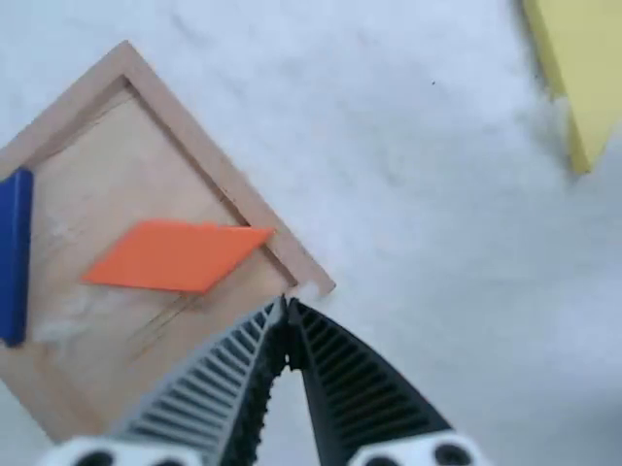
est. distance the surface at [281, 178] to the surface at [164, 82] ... 2 in
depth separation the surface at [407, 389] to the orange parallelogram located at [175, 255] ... 3 in
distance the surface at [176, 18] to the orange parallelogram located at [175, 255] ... 3 in
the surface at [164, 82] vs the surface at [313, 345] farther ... The surface at [164, 82]
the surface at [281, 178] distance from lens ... 6 in
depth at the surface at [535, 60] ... 6 in
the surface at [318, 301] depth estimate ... 6 in
